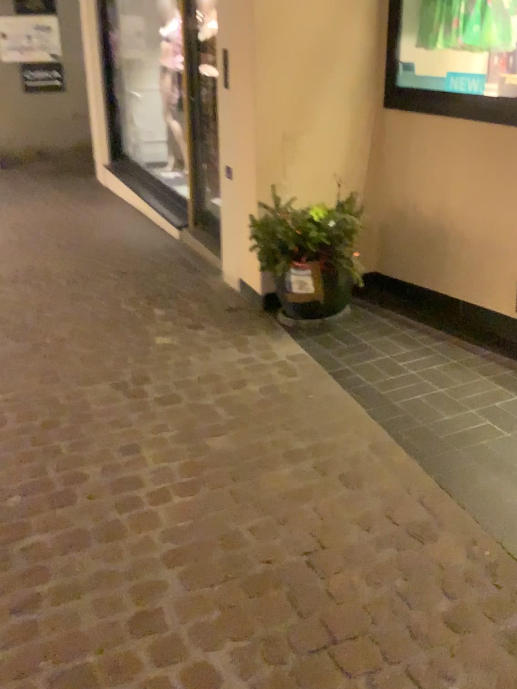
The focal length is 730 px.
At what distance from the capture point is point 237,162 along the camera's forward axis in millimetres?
3713

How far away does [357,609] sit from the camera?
5.98 feet

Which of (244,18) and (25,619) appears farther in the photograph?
(244,18)

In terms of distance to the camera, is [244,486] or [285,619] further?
[244,486]

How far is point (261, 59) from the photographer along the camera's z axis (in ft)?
11.4

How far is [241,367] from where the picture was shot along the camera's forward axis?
325 centimetres

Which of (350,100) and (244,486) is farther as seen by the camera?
(350,100)

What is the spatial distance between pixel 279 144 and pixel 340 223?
582mm

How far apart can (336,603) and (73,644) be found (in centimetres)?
64

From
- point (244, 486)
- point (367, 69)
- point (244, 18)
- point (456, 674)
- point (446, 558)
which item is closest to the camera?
point (456, 674)

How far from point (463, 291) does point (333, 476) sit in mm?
1482

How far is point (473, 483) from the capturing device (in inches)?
90.2

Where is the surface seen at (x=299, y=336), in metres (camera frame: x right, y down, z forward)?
(0.20, -0.04, 3.56)

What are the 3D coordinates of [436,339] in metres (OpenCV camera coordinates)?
(0.81, -0.02, 3.36)

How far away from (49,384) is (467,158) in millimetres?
2110

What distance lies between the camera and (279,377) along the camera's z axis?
3130 millimetres

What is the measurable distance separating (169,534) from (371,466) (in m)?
0.71

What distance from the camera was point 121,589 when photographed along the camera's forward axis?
1944 mm

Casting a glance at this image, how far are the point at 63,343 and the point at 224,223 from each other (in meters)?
1.07

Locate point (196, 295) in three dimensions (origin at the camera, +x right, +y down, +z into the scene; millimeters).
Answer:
(-363, -290, 4274)

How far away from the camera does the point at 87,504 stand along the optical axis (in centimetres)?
232

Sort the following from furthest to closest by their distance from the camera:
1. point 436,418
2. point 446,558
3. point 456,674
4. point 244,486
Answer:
1. point 436,418
2. point 244,486
3. point 446,558
4. point 456,674

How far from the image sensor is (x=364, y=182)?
3910 millimetres
